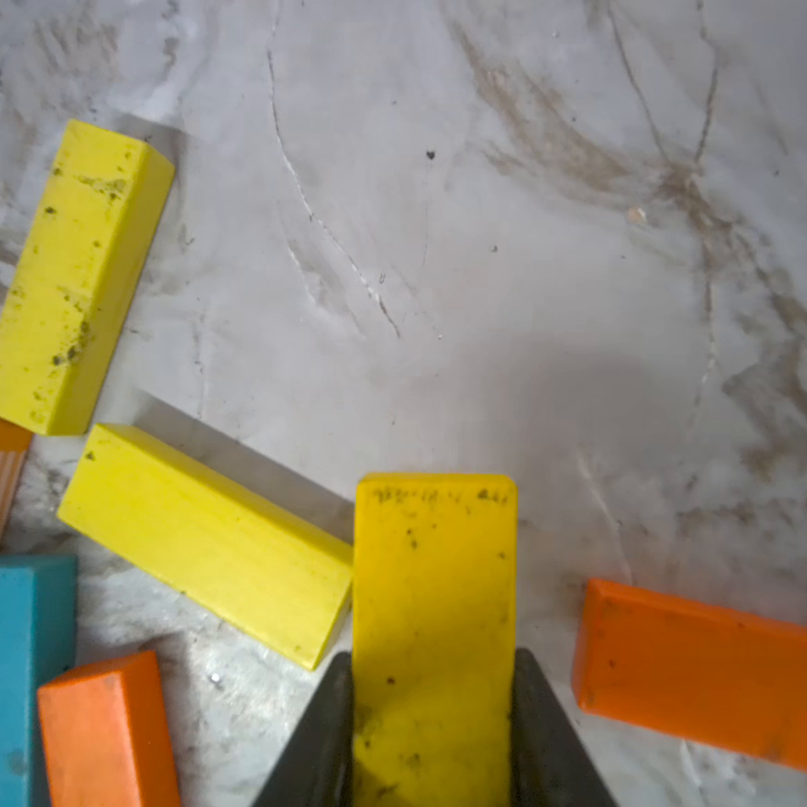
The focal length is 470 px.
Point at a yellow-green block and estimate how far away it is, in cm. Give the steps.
Pixel: (160, 508)
Edge pixels: (77, 465), (340, 613)
Size in the image = √((340 − 77)² + (613 − 465)²) = 302 px
True size ≈ 8.8 cm
Depth = focal length × true size / size in the image = 470 × 8.8 / 302 = 13.7 cm
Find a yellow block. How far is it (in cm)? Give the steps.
Pixel: (436, 525)
Edge pixels: (353, 650), (514, 654)
Size in the image = √((514 − 353)² + (654 − 650)²) = 161 px
True size ≈ 2.8 cm
Depth = focal length × true size / size in the image = 470 × 2.8 / 161 = 8.2 cm
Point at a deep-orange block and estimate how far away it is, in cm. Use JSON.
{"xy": [99, 707], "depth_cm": 13.2}
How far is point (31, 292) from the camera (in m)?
0.14
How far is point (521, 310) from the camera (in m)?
0.14
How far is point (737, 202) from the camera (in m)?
0.13
